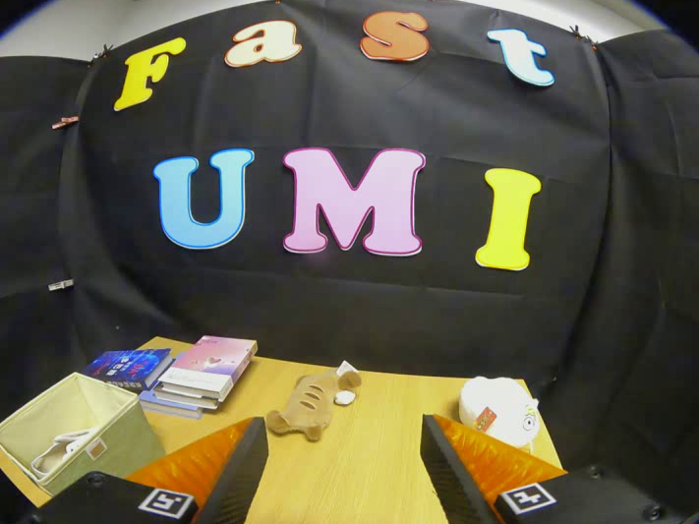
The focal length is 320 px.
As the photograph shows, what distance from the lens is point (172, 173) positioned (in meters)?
0.842

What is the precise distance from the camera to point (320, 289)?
2.839 ft

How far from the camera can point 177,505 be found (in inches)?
2.02

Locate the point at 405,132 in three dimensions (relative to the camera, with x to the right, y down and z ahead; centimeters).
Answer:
(13.9, -37.7, 74.5)

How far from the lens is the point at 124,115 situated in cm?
81.5

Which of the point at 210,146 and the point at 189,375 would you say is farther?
the point at 210,146

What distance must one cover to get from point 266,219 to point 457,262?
20.36 inches

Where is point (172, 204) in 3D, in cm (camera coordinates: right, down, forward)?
(-53.2, -21.3, 86.6)

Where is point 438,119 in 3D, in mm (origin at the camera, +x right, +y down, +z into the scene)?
(223, -421, 726)

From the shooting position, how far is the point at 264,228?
84.6 cm

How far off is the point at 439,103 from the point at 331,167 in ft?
1.125

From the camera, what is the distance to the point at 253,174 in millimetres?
815

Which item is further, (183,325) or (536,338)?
(183,325)

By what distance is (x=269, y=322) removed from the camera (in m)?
0.909

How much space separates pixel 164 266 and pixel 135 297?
0.756ft

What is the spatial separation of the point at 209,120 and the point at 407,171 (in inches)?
22.91

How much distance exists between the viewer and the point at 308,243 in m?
0.840

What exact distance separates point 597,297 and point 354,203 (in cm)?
78.6

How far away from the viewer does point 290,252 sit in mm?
853

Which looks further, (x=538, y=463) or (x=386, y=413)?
(x=386, y=413)

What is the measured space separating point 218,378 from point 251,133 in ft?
2.321

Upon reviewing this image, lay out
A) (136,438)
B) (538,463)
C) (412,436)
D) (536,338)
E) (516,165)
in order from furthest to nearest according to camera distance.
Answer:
(536,338) → (516,165) → (412,436) → (136,438) → (538,463)

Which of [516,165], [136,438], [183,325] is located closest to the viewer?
[136,438]
